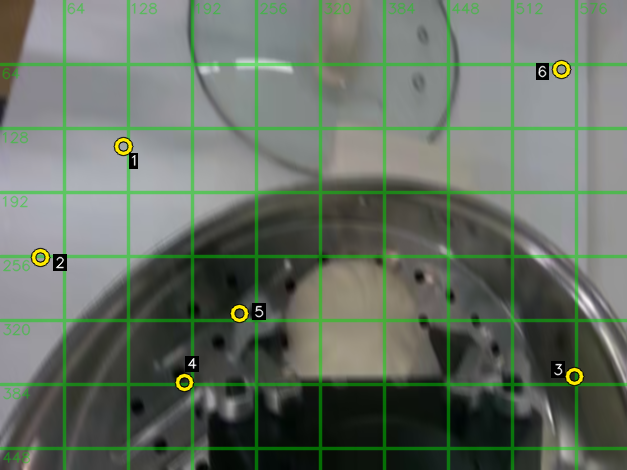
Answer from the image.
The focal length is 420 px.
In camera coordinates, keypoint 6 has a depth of 0.493 m.
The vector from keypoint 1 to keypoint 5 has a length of 0.235 m.
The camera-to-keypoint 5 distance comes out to 0.237 m.
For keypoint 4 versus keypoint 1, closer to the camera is keypoint 4.
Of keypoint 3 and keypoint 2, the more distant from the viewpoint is keypoint 2.
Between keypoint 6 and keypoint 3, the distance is 0.416 m.
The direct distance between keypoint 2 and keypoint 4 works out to 0.217 m.
